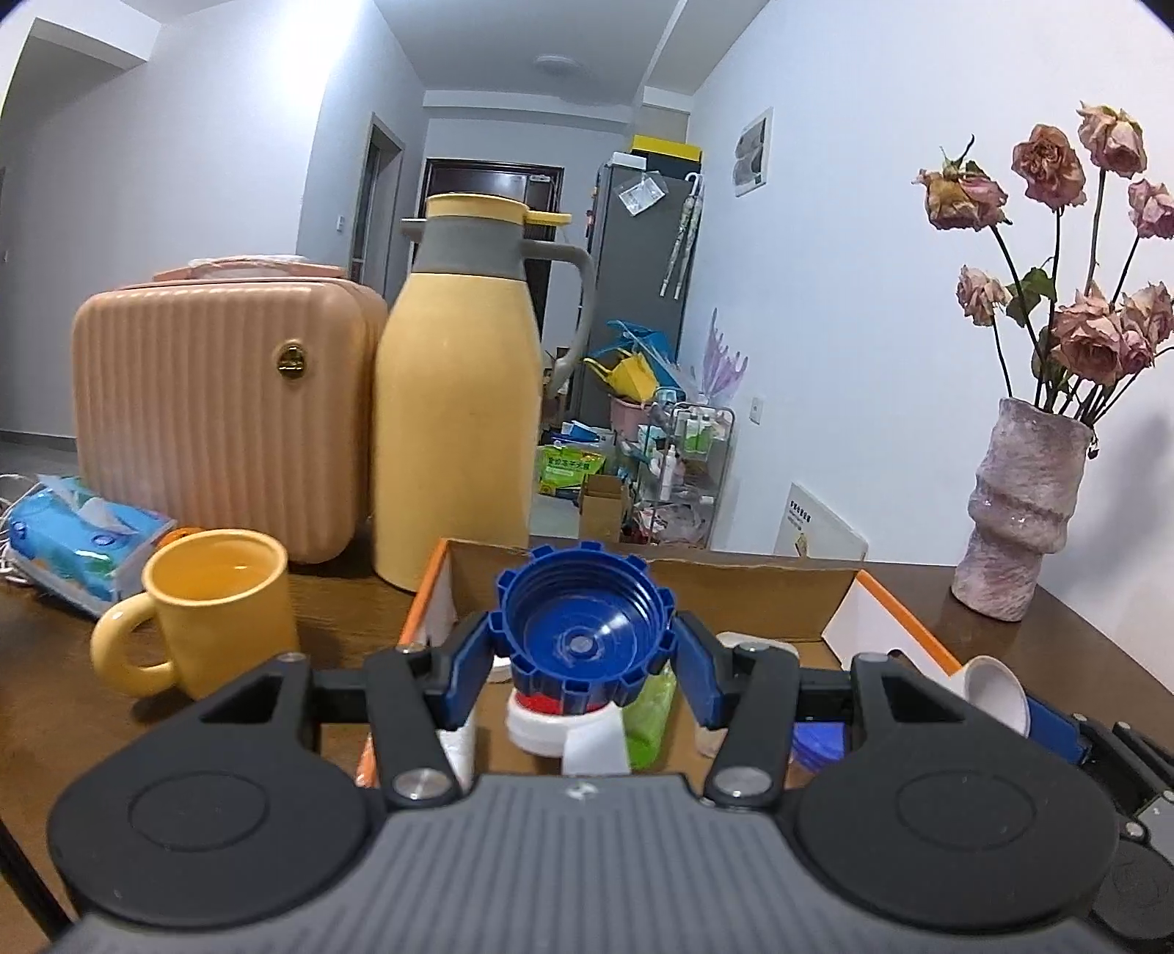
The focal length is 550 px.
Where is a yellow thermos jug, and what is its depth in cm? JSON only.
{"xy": [458, 362], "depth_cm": 38.1}
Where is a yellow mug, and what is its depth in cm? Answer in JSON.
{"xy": [234, 604], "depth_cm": 24.9}
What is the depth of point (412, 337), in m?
0.378
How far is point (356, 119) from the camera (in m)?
2.444
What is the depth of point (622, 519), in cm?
237.9
